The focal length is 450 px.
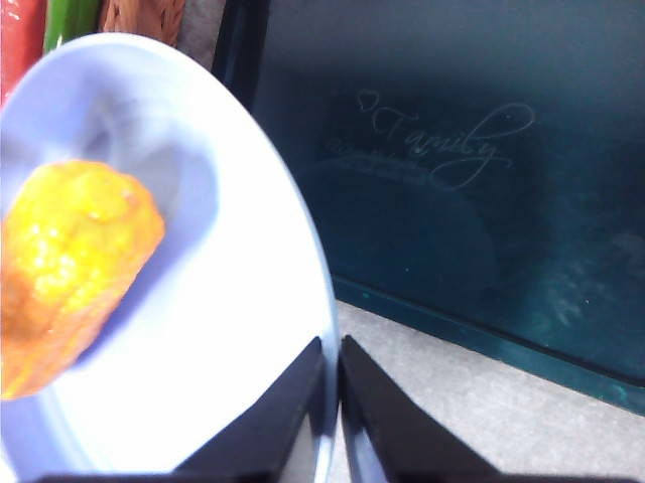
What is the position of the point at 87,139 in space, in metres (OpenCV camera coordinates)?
(-0.087, -0.036, 0.163)

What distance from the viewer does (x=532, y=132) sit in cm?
19.2

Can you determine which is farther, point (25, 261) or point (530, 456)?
point (530, 456)

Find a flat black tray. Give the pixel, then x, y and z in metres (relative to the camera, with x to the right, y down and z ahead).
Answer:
(485,202), at (0.068, -0.016, 0.200)

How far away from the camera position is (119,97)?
0.15 m

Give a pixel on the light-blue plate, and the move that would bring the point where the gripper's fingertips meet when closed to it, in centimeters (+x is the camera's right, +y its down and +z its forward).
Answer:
[243, 331], offset (-2.9, 0.0, 2.3)

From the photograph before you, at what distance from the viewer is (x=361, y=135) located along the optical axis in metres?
0.23

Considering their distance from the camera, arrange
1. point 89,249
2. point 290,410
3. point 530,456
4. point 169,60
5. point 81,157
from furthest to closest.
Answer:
1. point 530,456
2. point 81,157
3. point 89,249
4. point 169,60
5. point 290,410

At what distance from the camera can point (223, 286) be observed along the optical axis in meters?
0.15

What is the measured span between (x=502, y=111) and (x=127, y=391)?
0.633 ft

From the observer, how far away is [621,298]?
6.90 inches

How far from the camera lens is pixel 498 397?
197 millimetres

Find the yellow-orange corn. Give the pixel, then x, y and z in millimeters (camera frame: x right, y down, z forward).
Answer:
(69,264), at (-82, 8, 143)

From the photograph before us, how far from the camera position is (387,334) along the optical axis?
22.2 centimetres

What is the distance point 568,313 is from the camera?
7.24 inches

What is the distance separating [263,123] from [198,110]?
126 mm

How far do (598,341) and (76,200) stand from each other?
0.20 meters

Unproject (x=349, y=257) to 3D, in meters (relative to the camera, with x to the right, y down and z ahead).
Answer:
(0.010, 0.009, 0.231)

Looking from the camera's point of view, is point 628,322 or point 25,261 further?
point 628,322

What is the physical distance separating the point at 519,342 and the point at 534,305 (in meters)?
0.02
